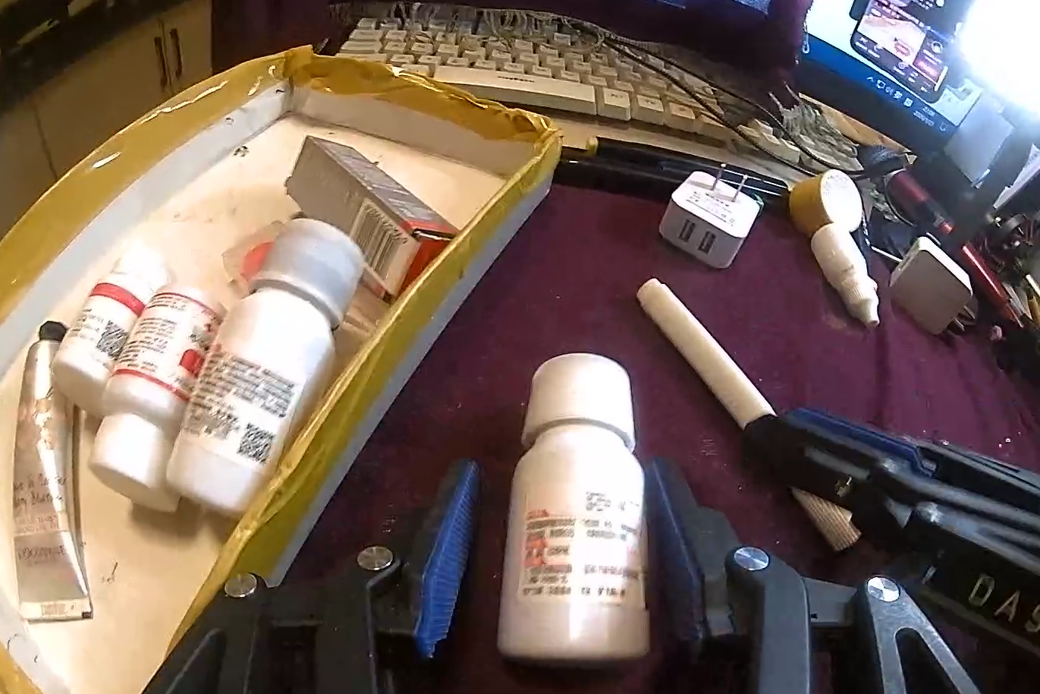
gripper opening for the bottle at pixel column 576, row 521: 30 mm
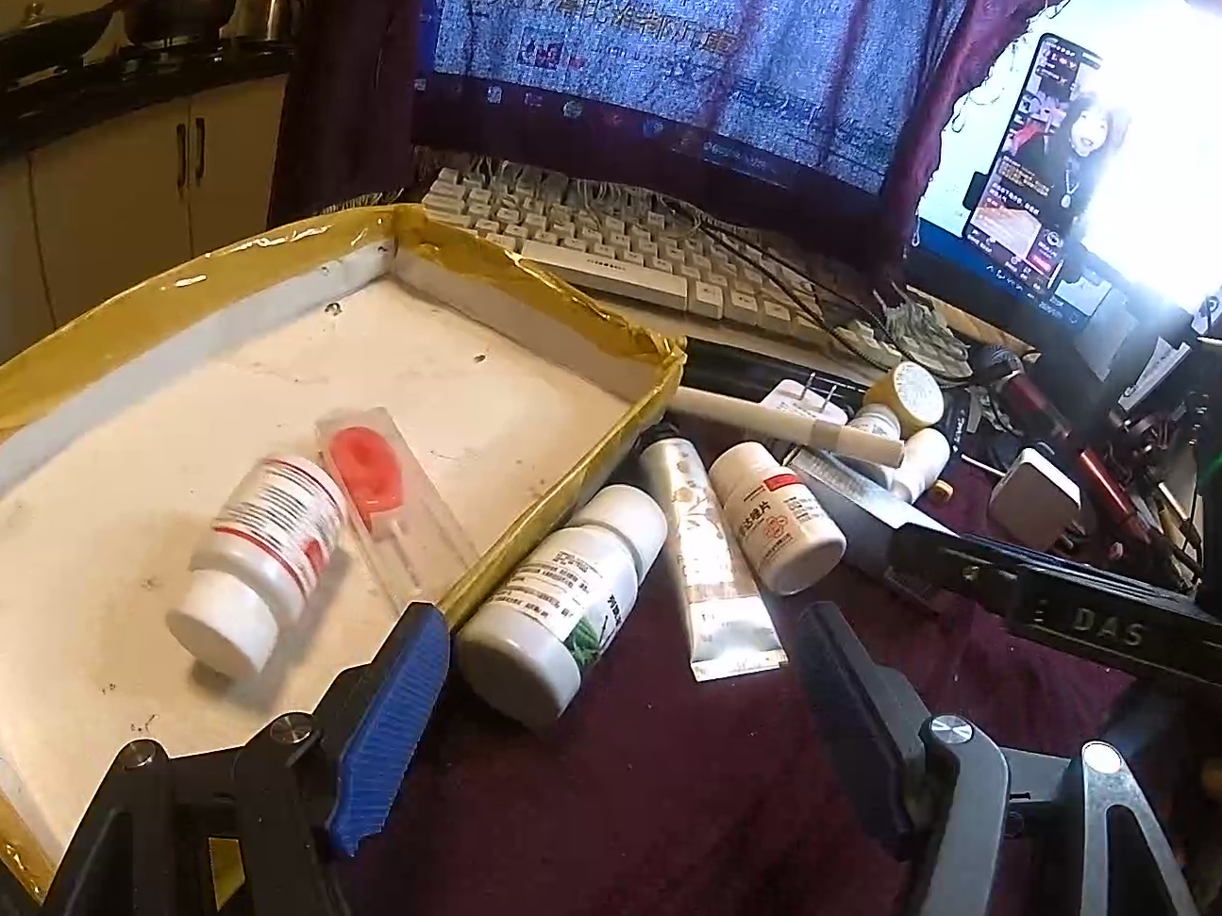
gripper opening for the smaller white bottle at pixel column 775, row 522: 33 mm
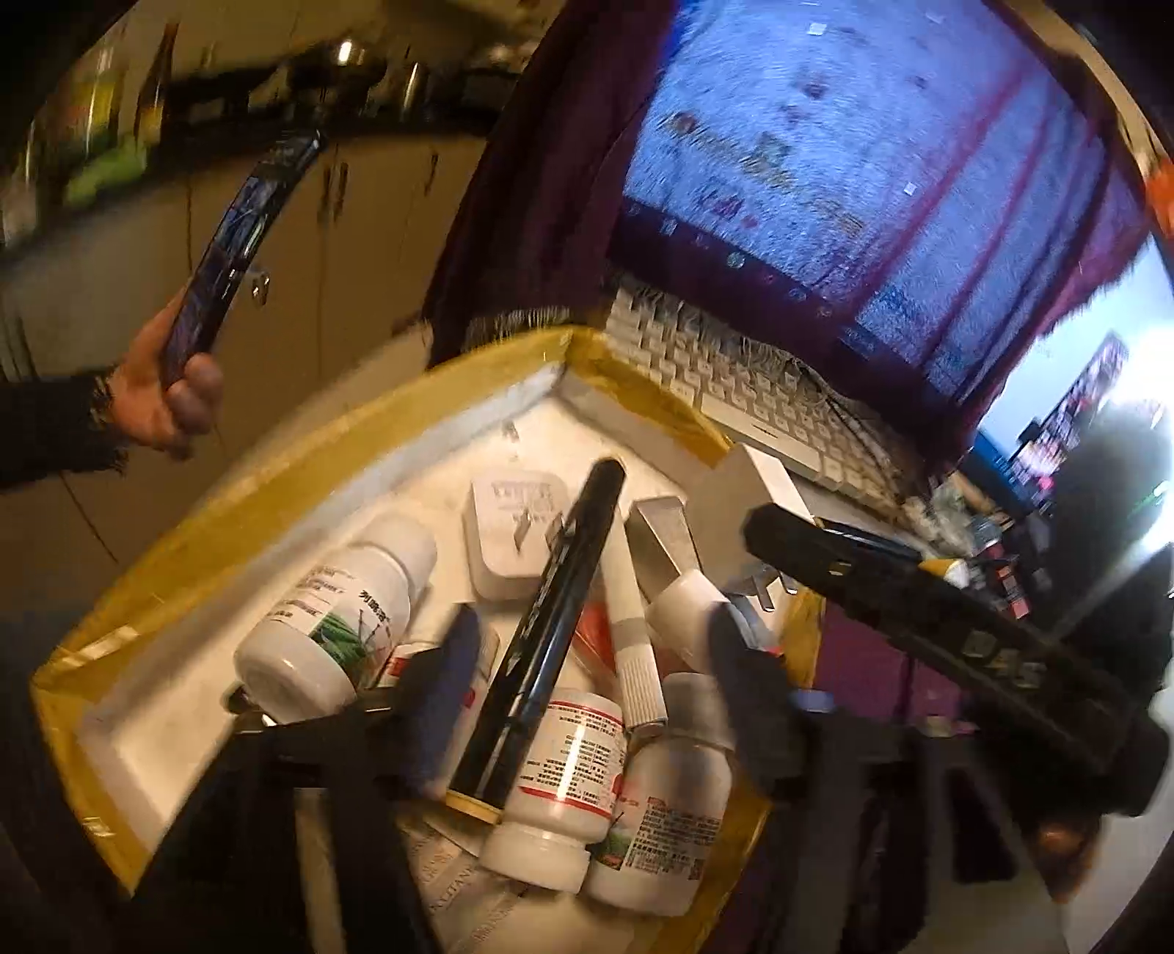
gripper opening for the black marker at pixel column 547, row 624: 16 mm
